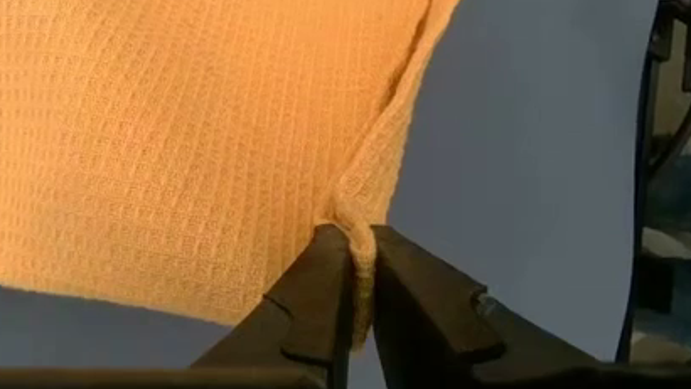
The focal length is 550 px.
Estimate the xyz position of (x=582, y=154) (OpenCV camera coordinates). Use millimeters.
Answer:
(110, -19, 262)

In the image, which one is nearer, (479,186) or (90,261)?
(90,261)

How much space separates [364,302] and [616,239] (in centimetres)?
21.4

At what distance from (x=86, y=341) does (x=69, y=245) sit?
4.9 centimetres

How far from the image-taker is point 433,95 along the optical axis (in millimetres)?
224

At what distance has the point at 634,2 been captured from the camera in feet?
0.918

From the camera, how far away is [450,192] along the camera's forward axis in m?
0.228

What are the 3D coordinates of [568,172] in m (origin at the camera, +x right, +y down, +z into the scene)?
(0.102, -0.010, 0.258)

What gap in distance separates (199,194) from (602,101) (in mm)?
212

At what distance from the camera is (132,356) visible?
0.169 m

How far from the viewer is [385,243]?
0.310 feet

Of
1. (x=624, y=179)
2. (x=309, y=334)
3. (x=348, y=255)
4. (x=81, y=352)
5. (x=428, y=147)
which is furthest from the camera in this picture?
(x=624, y=179)

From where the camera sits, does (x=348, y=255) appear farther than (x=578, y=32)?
No

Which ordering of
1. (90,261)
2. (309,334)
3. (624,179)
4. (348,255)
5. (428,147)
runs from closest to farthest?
(309,334)
(348,255)
(90,261)
(428,147)
(624,179)

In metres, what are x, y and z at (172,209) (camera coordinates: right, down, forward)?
(-0.043, 0.004, 0.132)

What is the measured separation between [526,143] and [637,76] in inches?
3.26

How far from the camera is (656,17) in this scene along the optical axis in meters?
0.284

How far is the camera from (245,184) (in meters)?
0.140

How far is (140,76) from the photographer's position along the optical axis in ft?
0.442

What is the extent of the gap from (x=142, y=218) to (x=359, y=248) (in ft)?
0.206

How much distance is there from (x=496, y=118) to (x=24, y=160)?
0.183 metres

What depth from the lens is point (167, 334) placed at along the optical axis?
6.84 inches
